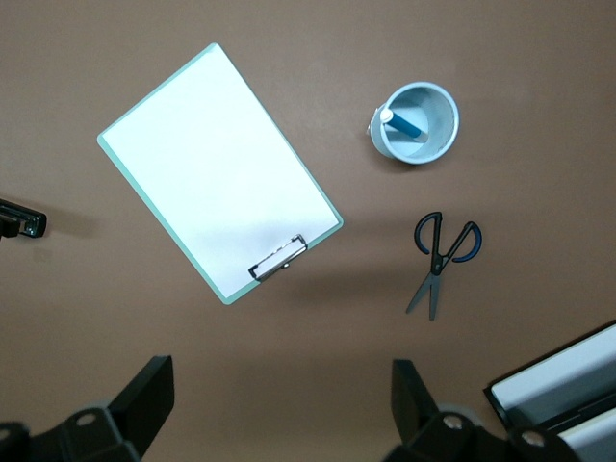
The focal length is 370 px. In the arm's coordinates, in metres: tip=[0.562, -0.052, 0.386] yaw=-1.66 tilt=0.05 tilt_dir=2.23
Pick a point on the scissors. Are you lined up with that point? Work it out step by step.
Scissors: pixel (439, 260)
Spot straight below the gripper: (309, 234)
Gap right in the image ≈ 0.189 m
Gap up in the image ≈ -0.040 m
Image right, in the arm's axes = (cos(yaw), sin(yaw)) = (cos(-1.66), sin(-1.66)) = (-0.089, -0.996)
Image up, in the arm's axes = (-sin(yaw), cos(yaw)) = (0.996, -0.089)
Move = gap right * image right + gap up * image up = 0.189 * (-0.089, -0.996) + (-0.040) * (0.996, -0.089) = (-0.057, -0.185) m
New position = tip + move = (0.562, -0.052) + (-0.057, -0.185) = (0.505, -0.237) m
Length of the move = sqrt((-0.057)^2 + (-0.185)^2) = 0.194 m
Lined up (within 0.02 m)? 0.194 >= 0.02, so no
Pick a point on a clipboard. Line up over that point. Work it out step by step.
Clipboard: pixel (199, 149)
Spot straight below the gripper: (309, 234)
Gap right in the image ≈ -0.154 m
Gap up in the image ≈ 0.124 m
Image right, in the arm's axes = (cos(yaw), sin(yaw)) = (cos(-1.66), sin(-1.66)) = (-0.089, -0.996)
Image up, in the arm's axes = (-sin(yaw), cos(yaw)) = (0.996, -0.089)
Move = gap right * image right + gap up * image up = -0.154 * (-0.089, -0.996) + 0.124 * (0.996, -0.089) = (0.137, 0.142) m
New position = tip + move = (0.562, -0.052) + (0.137, 0.142) = (0.699, 0.090) m
Length of the move = sqrt(0.137^2 + 0.142^2) = 0.197 m
Lined up before the move (within 0.02 m)? 0.197 >= 0.02, so no
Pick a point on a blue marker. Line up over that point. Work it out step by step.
Blue marker: pixel (390, 117)
Spot straight below the gripper: (309, 234)
Gap right in the image ≈ 0.093 m
Gap up in the image ≈ 0.146 m
Image right, in the arm's axes = (cos(yaw), sin(yaw)) = (cos(-1.66), sin(-1.66)) = (-0.089, -0.996)
Image up, in the arm's axes = (-sin(yaw), cos(yaw)) = (0.996, -0.089)
Move = gap right * image right + gap up * image up = 0.093 * (-0.089, -0.996) + 0.146 * (0.996, -0.089) = (0.137, -0.106) m
New position = tip + move = (0.562, -0.052) + (0.137, -0.106) = (0.699, -0.158) m
Length of the move = sqrt(0.137^2 + (-0.106)^2) = 0.173 m
Lined up before the move (within 0.02 m)? 0.173 >= 0.02, so no
